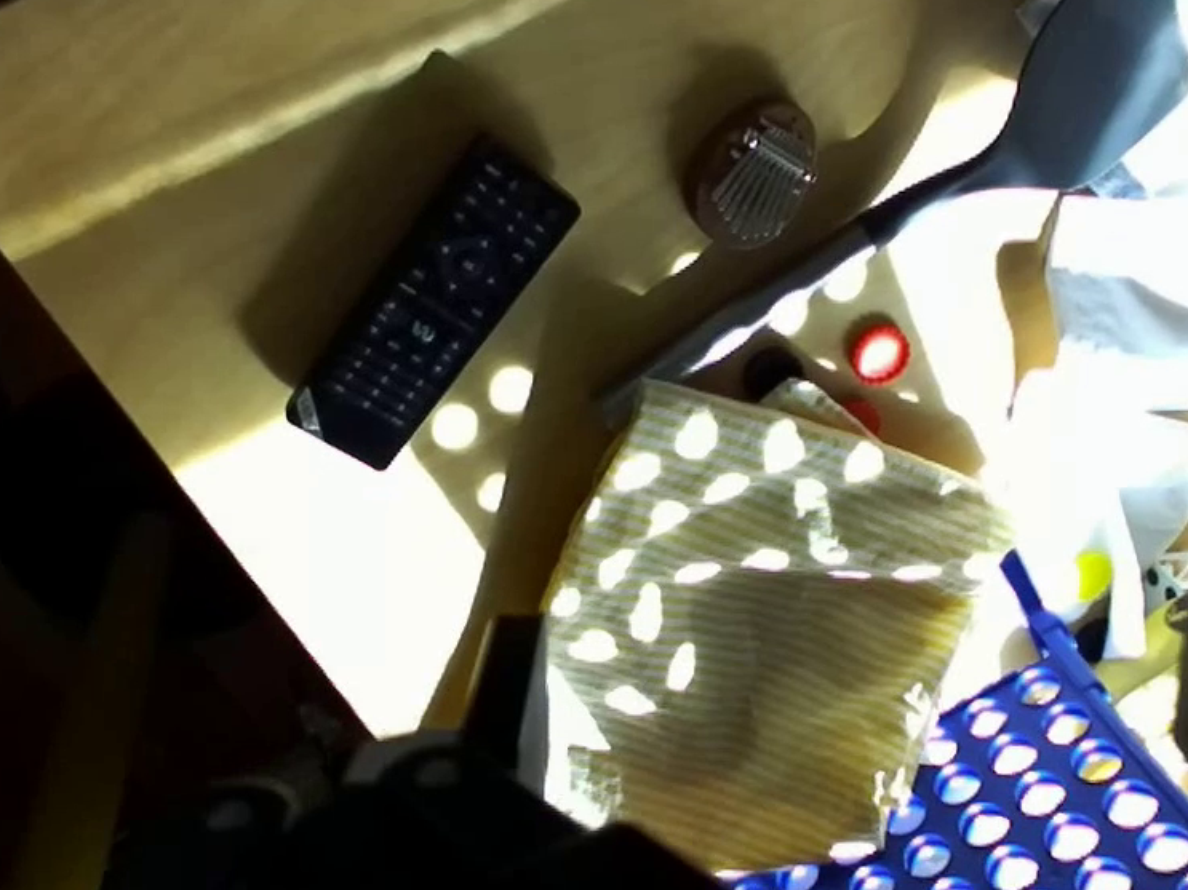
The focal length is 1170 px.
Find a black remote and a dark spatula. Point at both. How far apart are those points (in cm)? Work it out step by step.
Black remote: at (434, 302), depth ~ 51.9 cm
Dark spatula: at (1081, 87), depth ~ 50.7 cm
Offset in the image plane ~ 29.6 cm
Depth offset = 51.9 - 50.7 = 1.2 cm
Straight-line distance = sqrt(offset in the image plane**2 + depth offset**2) = sqrt(29.6**2 + 1.2**2) = 29.6 cm
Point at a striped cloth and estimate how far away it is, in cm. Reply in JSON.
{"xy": [739, 644], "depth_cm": 65.6}
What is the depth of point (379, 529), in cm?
61.7
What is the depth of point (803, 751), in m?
0.657
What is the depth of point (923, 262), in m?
0.594
